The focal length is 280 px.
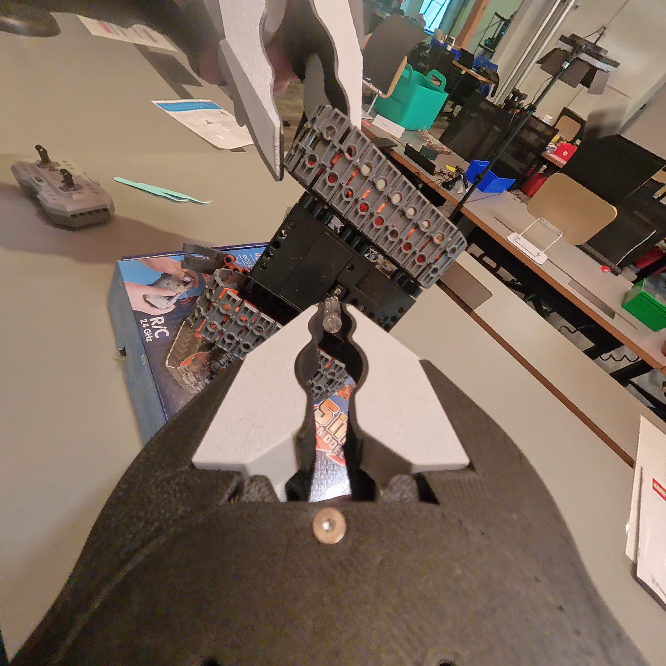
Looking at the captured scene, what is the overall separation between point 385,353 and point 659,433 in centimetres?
66.6

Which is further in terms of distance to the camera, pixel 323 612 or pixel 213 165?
pixel 213 165

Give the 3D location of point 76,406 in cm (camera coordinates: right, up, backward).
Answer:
(-21.5, -6.1, -23.5)

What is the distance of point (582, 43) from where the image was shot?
1085 millimetres

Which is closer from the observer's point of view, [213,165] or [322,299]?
[322,299]

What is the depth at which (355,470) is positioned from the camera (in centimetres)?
21.8

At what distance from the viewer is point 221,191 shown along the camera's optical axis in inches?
18.47

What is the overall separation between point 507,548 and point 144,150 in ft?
3.07

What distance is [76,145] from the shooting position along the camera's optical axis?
0.61m

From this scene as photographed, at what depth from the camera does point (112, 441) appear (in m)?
0.23

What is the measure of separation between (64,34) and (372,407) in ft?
5.05

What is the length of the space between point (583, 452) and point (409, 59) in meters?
5.24

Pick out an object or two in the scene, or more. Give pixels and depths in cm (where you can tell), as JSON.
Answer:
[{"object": "blue box", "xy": [144, 342], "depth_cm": 22.6}, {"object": "clear-handled screwdriver", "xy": [330, 313]}, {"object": "teal bin", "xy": [410, 101], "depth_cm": 189.7}, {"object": "grey remote controller", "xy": [61, 194], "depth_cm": 31.4}]

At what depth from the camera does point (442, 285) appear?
530mm

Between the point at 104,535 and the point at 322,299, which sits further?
the point at 322,299

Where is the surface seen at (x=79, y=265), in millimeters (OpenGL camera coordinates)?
(-280, 75, -309)

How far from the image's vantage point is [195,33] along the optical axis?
17.5cm

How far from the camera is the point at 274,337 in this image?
0.10 meters
